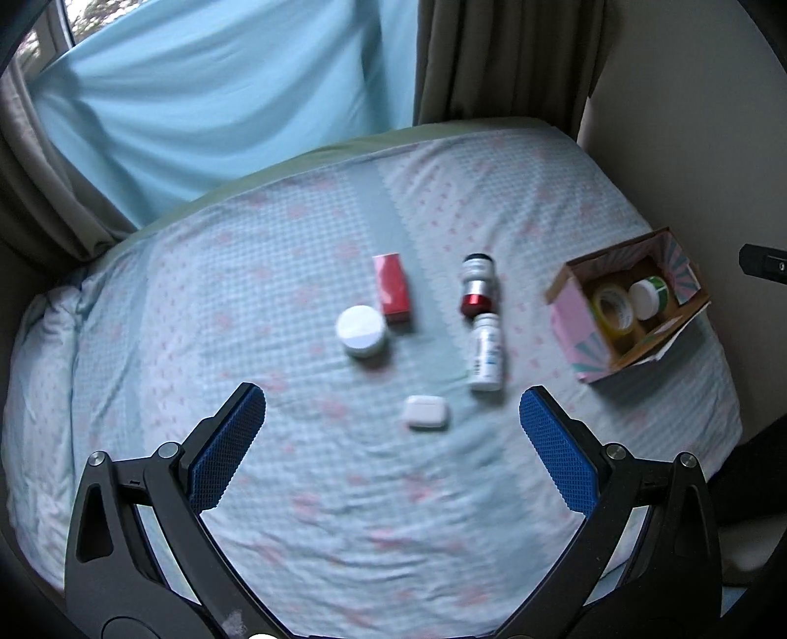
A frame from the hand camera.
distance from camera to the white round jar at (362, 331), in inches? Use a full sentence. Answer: Along the camera's viewing axis, the white round jar at (362, 331) is 16.7 inches out.
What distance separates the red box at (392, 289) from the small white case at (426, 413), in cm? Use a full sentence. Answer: The Euclidean distance from the red box at (392, 289) to the small white case at (426, 413) measures 18.7 centimeters.
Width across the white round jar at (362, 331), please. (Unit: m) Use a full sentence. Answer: To fit around the white round jar at (362, 331), the fingers should spread 0.070 meters.
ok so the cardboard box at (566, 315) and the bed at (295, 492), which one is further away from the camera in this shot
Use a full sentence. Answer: Comparing the bed at (295, 492) and the cardboard box at (566, 315), the more distant object is the cardboard box.
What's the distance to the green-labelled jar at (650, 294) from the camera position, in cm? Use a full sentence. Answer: Measured from the camera, the green-labelled jar at (650, 294) is 37.7 centimeters away.
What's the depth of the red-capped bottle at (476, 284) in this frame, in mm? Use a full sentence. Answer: In camera coordinates, the red-capped bottle at (476, 284) has a depth of 443 millimeters.
